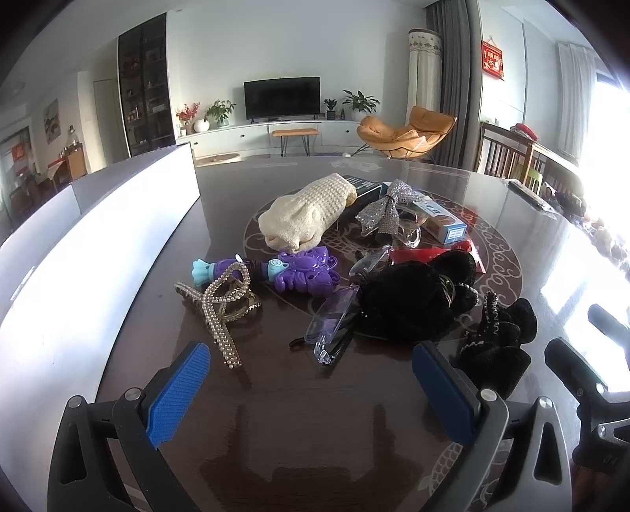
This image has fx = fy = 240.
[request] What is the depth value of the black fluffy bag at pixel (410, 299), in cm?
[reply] 14.6 centimetres.
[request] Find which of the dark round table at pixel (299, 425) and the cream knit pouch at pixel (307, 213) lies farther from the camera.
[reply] The cream knit pouch.
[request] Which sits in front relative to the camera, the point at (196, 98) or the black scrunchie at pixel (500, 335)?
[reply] The black scrunchie at pixel (500, 335).
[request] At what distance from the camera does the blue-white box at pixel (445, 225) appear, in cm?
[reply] 23.9 centimetres.
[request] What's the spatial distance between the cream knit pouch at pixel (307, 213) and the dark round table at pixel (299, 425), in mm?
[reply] 170 millimetres.
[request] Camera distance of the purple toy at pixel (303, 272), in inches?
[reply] 7.5 inches.
